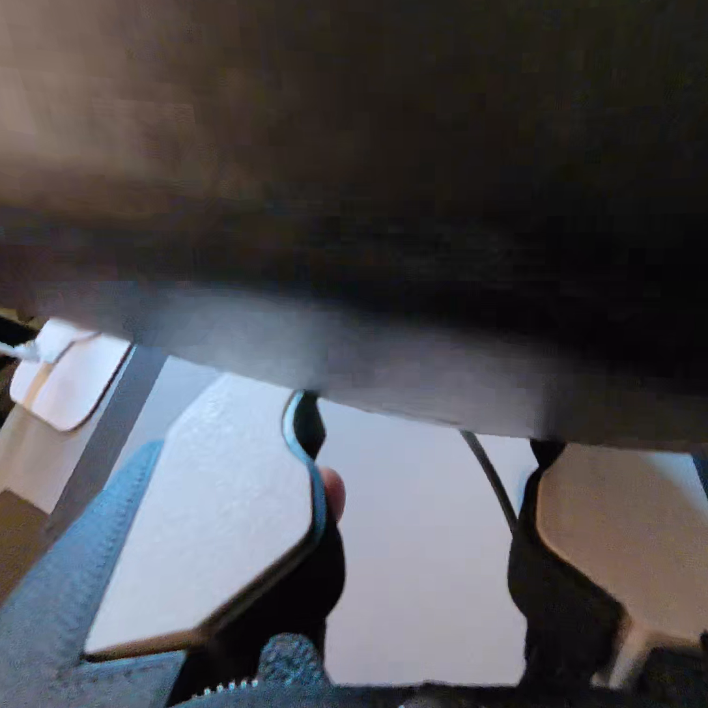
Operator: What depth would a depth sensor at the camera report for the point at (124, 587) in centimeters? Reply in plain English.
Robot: Close to 7.1 cm.
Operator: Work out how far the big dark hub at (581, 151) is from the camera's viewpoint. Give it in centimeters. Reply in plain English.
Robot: Somewhere near 3.1 cm.
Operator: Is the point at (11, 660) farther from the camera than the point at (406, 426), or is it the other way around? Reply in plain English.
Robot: I'd go with the point at (406, 426).
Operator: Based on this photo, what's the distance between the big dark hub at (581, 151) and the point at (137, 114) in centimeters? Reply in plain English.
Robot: About 2.8 cm.
